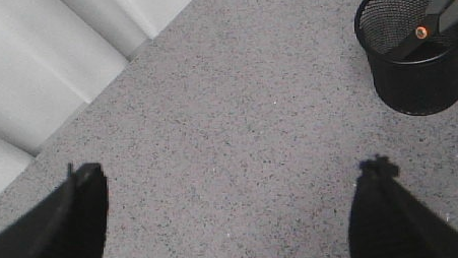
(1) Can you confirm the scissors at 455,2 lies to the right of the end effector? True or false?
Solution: true
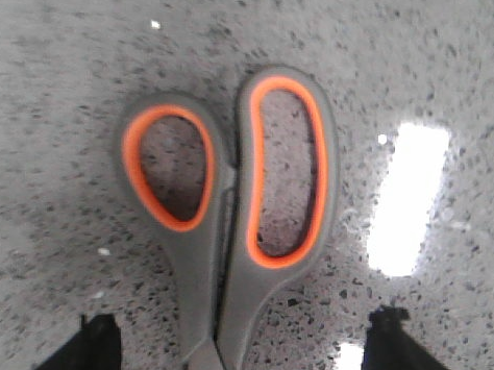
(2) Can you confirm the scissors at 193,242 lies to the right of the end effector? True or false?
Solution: false
